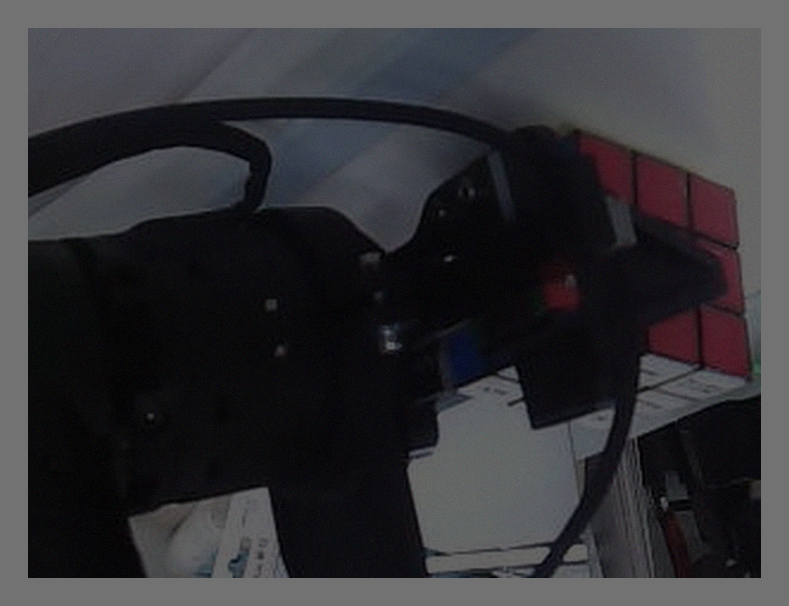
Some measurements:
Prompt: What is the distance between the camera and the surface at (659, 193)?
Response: Maybe 11.1 inches.

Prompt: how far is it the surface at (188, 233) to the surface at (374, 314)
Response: About 1.6 inches apart.

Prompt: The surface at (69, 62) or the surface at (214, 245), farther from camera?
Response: That's the surface at (69, 62).

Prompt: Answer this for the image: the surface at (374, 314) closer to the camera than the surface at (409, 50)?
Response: yes

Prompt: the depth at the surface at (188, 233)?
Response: Its depth is about 8.4 inches.

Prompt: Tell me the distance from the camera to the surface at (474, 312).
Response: That's 8.4 inches.

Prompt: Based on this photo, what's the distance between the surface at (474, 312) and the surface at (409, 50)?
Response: It comes to 3.1 inches.

